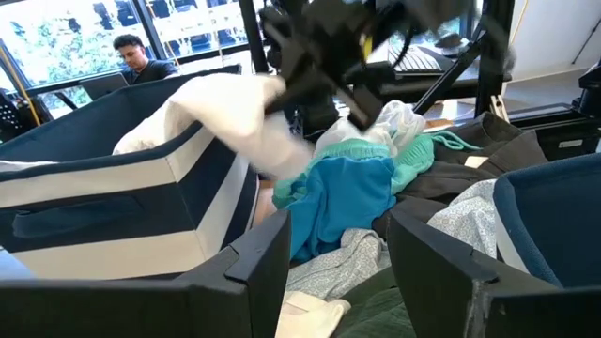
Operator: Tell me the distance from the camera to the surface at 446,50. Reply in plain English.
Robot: Estimated at 116 cm.
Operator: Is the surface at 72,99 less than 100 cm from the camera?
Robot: No
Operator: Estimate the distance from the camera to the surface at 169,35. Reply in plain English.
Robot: Depth: 309 cm.
